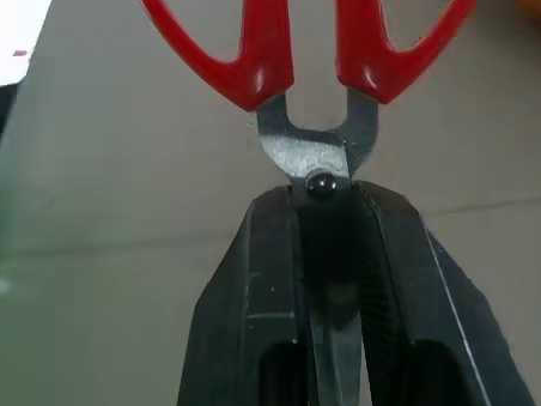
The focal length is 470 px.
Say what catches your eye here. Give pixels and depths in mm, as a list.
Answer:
- scissors [267,28]: 87 mm

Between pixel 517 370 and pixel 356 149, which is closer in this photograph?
pixel 517 370

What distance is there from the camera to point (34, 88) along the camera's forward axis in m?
0.294

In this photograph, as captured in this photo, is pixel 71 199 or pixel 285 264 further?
pixel 71 199

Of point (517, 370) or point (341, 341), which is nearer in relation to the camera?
point (517, 370)

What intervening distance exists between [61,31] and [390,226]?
32.4 centimetres

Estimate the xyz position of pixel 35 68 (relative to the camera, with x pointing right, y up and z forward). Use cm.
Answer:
(-15.3, 8.7, 30.5)

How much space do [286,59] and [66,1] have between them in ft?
1.061

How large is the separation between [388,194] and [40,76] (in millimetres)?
284

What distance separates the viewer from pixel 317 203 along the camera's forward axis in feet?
0.288

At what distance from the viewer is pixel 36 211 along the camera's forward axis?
240 millimetres

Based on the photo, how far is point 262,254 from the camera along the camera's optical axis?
0.070 meters

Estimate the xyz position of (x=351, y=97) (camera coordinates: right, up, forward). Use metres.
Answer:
(0.016, 0.021, 0.092)

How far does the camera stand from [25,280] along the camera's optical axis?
22.0 centimetres

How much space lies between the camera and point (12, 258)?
0.746ft

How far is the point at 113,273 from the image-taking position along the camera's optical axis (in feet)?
0.708

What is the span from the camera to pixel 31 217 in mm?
238

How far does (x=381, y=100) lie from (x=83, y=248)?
0.178m
